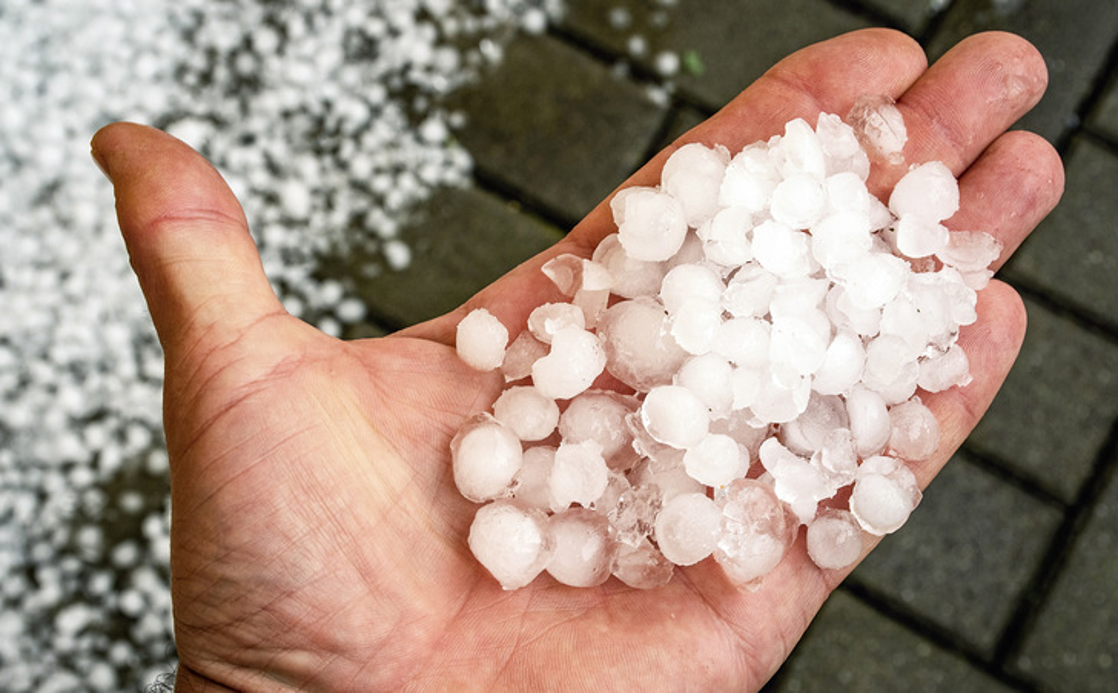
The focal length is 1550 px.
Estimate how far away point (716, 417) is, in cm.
27.0
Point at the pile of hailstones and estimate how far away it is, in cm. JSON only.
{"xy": [724, 372], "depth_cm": 26.8}
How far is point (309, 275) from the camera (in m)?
0.356
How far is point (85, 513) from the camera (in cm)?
34.2
